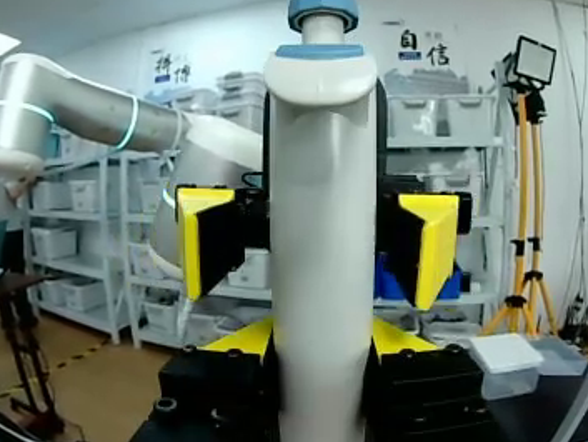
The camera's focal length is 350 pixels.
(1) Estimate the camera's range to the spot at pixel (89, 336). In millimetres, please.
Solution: Around 2345 millimetres
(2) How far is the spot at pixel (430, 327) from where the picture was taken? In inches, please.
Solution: Around 74.0 inches
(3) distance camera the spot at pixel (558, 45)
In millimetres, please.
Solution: Around 1850 millimetres
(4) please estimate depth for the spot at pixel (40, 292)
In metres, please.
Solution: Around 2.686 metres
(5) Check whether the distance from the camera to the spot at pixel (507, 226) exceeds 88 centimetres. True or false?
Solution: True
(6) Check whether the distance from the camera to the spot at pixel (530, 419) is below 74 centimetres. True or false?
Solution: True
